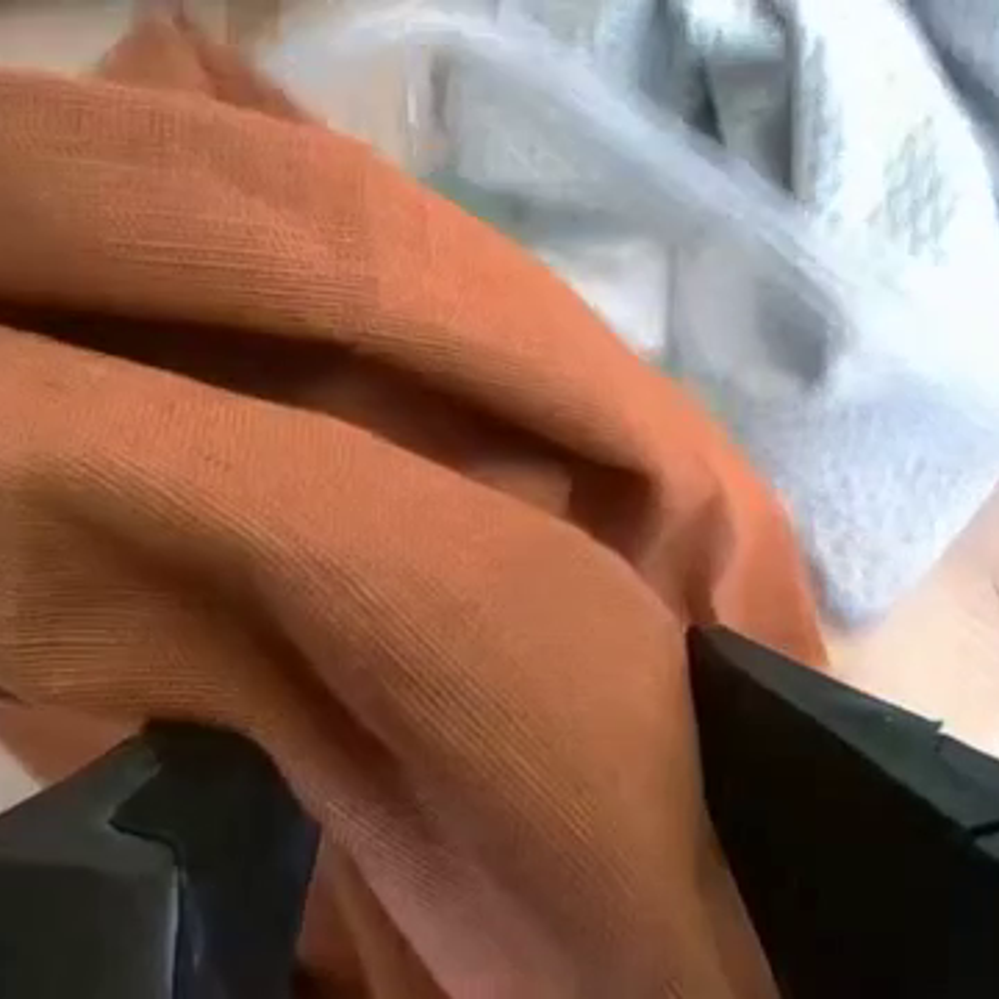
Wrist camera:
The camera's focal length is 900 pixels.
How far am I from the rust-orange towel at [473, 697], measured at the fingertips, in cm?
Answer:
Approx. 3.2 centimetres
